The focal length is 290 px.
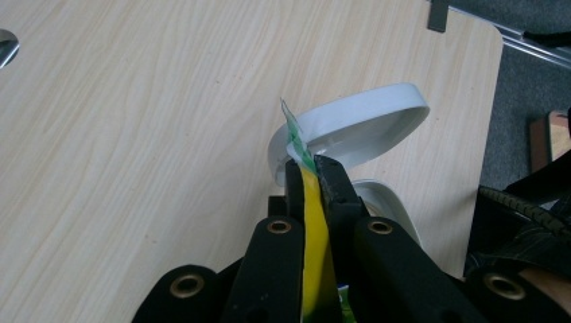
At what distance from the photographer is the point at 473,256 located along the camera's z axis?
27.3cm

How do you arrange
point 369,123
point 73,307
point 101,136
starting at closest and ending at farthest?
point 369,123
point 73,307
point 101,136

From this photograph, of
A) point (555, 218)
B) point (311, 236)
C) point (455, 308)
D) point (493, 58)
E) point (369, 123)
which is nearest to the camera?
point (455, 308)

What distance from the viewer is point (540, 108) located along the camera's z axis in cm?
110.1

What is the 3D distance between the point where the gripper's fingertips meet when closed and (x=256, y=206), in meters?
0.170

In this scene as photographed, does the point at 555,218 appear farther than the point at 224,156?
No

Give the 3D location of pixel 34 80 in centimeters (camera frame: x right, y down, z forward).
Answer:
(-25.3, -8.2, 29.2)

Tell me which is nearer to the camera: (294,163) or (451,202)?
(294,163)

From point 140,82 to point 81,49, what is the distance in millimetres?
75

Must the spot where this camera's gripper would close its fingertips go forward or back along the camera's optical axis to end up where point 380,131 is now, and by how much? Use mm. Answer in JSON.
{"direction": "forward", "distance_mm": 45}

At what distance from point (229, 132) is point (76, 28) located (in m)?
0.203

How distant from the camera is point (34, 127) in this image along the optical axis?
280mm

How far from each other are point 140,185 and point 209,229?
0.254 ft

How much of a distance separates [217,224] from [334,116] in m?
0.194

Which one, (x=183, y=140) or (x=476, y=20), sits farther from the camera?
(x=476, y=20)

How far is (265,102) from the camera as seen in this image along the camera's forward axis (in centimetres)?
30.5

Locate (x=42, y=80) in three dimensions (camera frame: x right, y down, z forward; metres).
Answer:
(-0.246, -0.082, 0.293)

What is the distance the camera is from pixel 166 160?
0.922 feet

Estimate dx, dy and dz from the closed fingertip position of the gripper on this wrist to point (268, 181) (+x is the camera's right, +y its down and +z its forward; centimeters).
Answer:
(-2.6, 1.1, 17.0)

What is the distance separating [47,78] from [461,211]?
0.438 m

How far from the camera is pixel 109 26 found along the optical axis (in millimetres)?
314

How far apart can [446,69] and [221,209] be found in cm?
29.3

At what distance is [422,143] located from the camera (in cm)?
30.7

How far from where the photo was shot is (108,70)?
30.1cm

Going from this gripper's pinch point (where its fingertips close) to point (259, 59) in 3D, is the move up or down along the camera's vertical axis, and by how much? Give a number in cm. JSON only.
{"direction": "up", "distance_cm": 11.8}

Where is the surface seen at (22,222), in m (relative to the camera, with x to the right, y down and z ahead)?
(-0.233, 0.054, 0.257)

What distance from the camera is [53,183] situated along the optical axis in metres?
0.267
